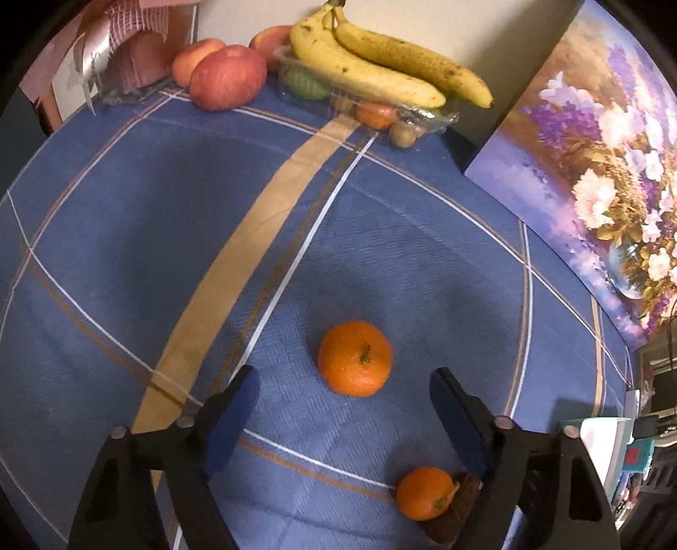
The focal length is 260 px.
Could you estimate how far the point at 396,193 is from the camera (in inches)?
7.78

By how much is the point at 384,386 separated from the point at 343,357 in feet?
0.145

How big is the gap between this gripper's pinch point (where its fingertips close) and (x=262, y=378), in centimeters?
4.4

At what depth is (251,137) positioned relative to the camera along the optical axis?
182mm

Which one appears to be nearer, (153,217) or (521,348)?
(153,217)

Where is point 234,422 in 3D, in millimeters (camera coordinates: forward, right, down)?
(81, -40, 46)

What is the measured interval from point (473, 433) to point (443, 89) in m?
0.276

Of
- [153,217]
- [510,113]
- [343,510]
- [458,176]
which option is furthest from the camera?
[458,176]

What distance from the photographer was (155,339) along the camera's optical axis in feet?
0.394

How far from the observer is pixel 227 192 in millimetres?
160

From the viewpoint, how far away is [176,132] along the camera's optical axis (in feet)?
0.544

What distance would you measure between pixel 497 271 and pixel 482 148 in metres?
0.131

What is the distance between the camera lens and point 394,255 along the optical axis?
0.177 metres

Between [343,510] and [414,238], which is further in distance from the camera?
[414,238]

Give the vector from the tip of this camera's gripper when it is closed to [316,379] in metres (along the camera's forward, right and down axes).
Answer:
(0.008, -0.014, 0.011)

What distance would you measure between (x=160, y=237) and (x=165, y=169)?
0.066 meters

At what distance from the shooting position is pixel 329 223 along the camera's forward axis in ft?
0.563

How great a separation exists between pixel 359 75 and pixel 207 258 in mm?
197

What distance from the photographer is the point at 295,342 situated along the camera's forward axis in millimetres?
142

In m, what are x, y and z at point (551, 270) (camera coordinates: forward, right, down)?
(0.238, 0.252, -0.032)

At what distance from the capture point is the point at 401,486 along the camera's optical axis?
12.1 cm

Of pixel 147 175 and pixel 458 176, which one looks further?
pixel 458 176

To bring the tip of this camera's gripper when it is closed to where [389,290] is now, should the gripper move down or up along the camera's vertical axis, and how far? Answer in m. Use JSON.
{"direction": "up", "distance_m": 0.039}

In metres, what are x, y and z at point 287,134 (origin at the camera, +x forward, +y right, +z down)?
(0.192, -0.048, -0.142)

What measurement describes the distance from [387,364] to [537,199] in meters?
0.264

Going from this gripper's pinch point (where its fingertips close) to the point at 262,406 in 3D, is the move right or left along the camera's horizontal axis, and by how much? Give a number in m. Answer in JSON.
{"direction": "left", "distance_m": 0.043}

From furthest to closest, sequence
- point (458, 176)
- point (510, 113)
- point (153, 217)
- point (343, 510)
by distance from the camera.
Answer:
point (458, 176), point (510, 113), point (153, 217), point (343, 510)
